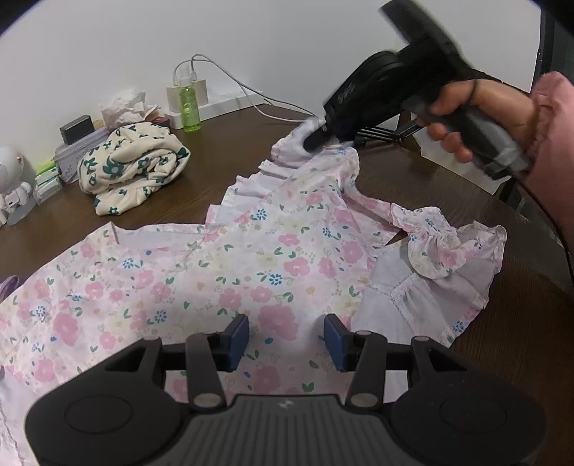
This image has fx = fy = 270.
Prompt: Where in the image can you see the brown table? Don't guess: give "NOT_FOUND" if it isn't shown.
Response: column 222, row 151

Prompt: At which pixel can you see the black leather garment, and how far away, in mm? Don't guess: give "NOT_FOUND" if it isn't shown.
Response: NOT_FOUND

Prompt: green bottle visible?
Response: Yes

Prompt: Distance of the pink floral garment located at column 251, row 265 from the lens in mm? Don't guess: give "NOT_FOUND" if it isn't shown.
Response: 194

